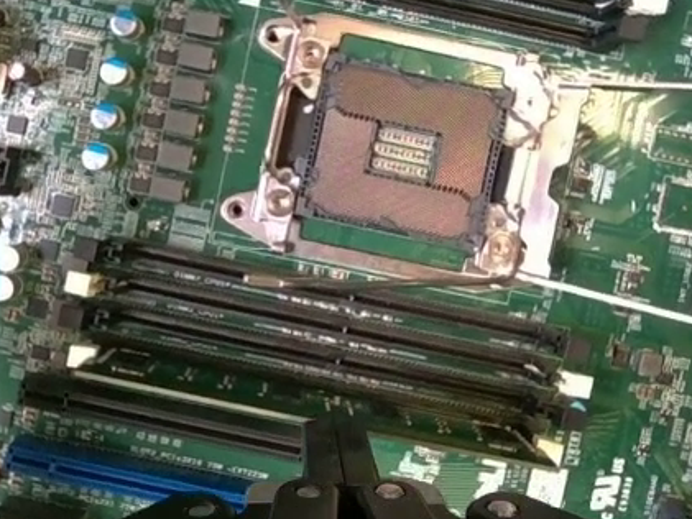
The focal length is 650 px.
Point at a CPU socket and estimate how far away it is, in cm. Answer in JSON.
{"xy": [380, 150], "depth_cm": 20.3}
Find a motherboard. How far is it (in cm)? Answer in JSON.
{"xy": [475, 204], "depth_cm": 20.2}
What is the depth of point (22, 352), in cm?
20.5
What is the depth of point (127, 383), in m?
0.171
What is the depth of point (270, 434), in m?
0.199
